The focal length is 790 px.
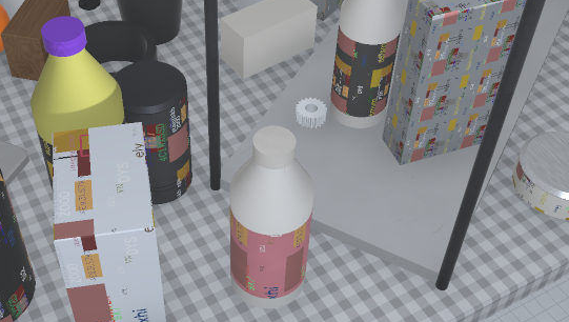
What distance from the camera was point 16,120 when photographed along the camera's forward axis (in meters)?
0.78

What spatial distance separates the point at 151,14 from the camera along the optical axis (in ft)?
2.72

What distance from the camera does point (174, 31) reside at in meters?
0.87

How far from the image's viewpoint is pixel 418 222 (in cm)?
69.7

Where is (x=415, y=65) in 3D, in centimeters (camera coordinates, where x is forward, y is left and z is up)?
(66.2, -10.9, 7.9)

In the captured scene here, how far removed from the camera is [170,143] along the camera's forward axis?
659 mm

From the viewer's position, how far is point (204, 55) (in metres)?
0.86

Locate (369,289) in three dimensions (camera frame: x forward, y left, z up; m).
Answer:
(0.663, -0.070, -0.107)

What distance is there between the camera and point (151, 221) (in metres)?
0.48

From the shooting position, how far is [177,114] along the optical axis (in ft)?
2.11

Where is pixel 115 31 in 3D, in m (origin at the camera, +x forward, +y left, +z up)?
(0.818, 0.179, 0.138)

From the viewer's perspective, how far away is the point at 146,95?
2.080ft

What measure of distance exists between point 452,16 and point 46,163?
1.117 ft
